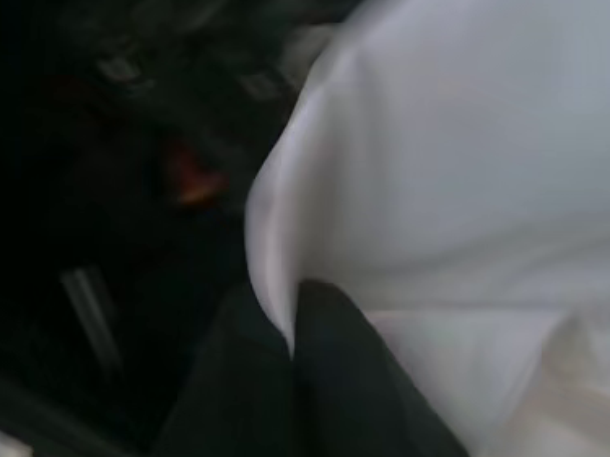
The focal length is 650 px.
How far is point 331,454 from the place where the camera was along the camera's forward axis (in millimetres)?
61

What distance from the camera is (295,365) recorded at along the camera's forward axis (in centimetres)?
6.9

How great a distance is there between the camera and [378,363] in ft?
0.224

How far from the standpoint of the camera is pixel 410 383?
0.069 meters

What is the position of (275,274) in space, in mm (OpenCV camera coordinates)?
(-4, 6, 80)

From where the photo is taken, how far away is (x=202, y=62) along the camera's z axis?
14.56 inches

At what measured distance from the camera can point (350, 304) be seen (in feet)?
0.256

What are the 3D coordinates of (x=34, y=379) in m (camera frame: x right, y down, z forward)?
(-0.135, 0.076, 0.305)

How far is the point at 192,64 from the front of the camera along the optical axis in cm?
36.8

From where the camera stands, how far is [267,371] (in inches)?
2.64

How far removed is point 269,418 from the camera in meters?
0.062
